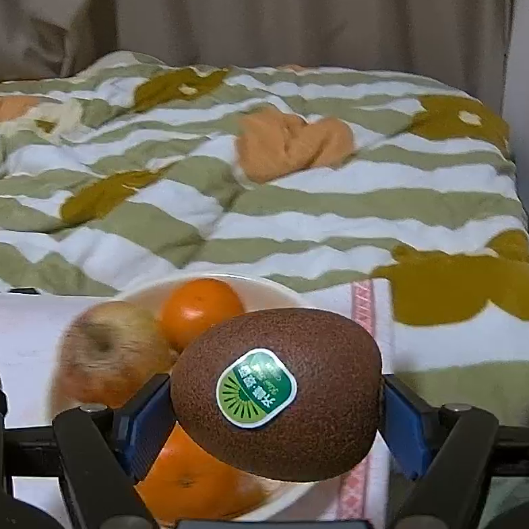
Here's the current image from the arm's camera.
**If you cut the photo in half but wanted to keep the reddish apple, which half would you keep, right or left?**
left

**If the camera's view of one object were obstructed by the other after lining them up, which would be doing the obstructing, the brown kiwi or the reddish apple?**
the brown kiwi

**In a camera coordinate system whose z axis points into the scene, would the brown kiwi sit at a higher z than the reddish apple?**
no

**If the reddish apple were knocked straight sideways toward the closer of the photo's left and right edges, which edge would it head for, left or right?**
left

